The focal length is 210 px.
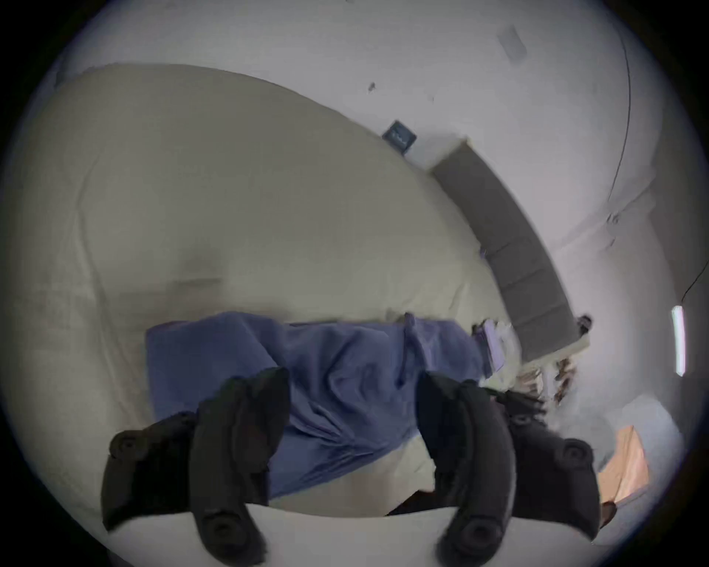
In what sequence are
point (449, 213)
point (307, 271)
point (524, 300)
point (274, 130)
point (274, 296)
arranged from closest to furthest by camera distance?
point (274, 296) < point (307, 271) < point (274, 130) < point (524, 300) < point (449, 213)

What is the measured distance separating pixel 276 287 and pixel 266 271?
0.064 feet

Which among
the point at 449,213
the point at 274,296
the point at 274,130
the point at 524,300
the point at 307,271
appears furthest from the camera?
the point at 449,213

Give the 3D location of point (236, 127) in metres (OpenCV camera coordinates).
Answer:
(-0.199, -0.264, 0.249)

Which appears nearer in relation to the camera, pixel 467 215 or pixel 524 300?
pixel 524 300

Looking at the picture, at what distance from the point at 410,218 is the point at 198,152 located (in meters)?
0.465

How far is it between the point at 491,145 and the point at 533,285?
39.92 inches

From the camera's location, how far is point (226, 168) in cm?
20.6

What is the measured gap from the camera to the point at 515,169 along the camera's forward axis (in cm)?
119.0

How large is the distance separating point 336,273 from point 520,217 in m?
0.891

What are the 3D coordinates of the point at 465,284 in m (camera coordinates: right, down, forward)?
(0.320, -0.002, 0.554)

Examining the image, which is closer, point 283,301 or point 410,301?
point 283,301

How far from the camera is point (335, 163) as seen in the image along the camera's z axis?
0.389m

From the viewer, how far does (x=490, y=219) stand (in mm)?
786

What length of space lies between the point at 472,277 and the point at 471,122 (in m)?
0.979

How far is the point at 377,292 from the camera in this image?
0.960ft

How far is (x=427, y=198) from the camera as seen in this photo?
71.3 cm

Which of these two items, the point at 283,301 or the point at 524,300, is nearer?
the point at 283,301

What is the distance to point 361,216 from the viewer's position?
0.353m

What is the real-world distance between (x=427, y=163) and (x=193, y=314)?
1350 mm

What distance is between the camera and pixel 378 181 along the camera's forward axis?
1.592 feet

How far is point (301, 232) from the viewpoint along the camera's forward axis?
0.246 m

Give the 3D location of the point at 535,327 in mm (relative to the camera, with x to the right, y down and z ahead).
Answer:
(703, 166, 610)
